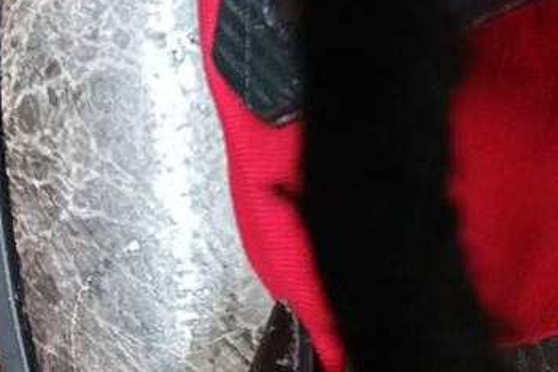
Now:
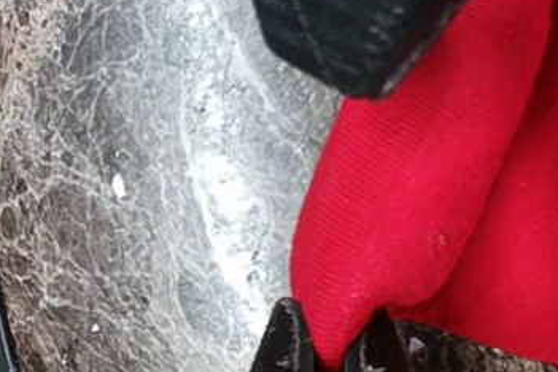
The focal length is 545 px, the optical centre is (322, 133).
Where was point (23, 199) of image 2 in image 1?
[53, 85]
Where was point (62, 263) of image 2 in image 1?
[99, 164]
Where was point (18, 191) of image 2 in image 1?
[47, 76]
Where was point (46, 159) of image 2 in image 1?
[92, 39]
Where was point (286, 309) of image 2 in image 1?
on the gripper
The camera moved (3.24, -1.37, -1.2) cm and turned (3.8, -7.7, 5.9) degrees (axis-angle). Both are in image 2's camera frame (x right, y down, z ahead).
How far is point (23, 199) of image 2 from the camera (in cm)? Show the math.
Match in image 1: (53, 85)
Lens distortion: too large to triangulate
Depth ≈ 11.8 cm
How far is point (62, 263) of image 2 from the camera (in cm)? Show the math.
Match in image 1: (99, 164)
Lens distortion: too large to triangulate
Depth ≈ 11.5 cm
